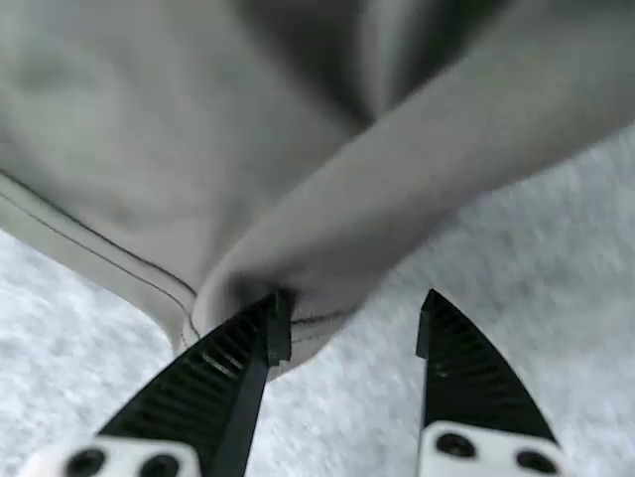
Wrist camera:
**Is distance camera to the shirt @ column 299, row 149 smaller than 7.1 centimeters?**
no

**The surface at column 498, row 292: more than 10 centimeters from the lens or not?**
yes

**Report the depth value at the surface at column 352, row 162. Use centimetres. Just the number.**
13.1

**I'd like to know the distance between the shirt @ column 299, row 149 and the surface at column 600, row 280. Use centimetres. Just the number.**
10.6

